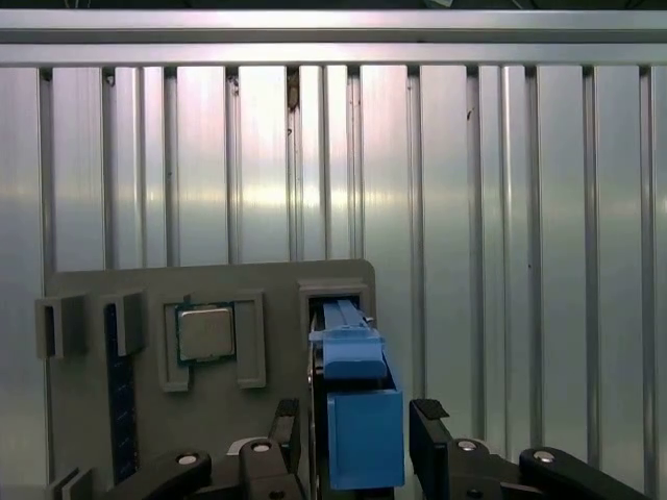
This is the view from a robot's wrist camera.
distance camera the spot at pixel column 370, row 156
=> about 27.4 cm
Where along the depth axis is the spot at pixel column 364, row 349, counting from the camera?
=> about 11.8 cm
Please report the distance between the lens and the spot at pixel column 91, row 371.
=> about 25.9 cm
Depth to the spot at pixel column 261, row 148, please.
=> about 27.1 cm
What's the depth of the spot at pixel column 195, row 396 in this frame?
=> about 26.1 cm
